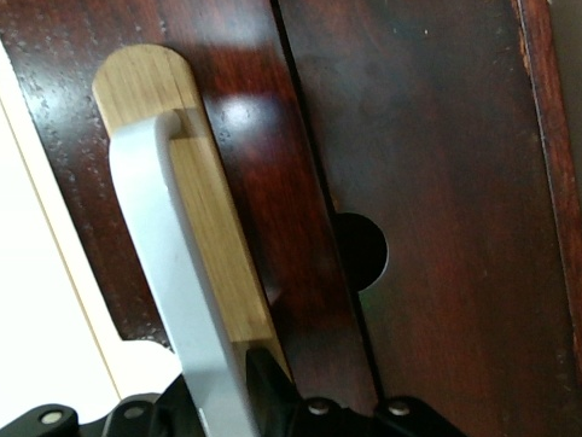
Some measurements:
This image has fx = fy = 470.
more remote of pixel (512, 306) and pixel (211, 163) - Pixel (512, 306).
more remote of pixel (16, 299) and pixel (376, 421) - Pixel (16, 299).
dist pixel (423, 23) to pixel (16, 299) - 9.4 inches.
